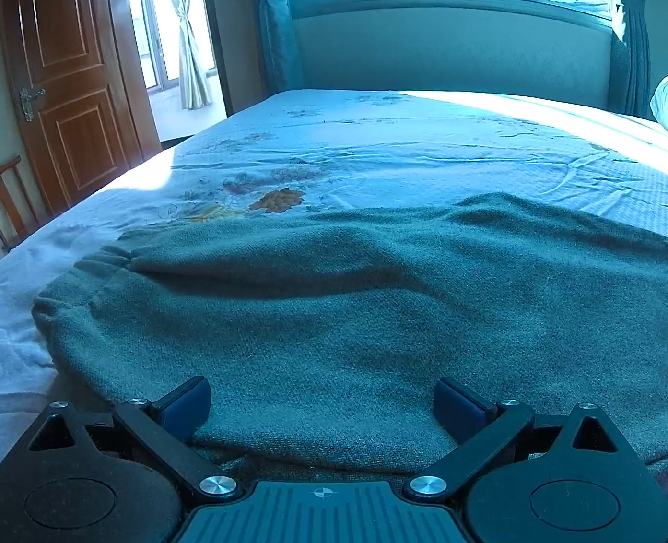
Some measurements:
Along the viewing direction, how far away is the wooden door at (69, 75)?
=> 1.376 m
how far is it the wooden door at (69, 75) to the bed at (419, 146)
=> 2.059 m
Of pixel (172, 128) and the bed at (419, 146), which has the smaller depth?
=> the bed at (419, 146)
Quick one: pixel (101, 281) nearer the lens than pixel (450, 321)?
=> no
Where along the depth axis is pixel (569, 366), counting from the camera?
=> 0.141 m
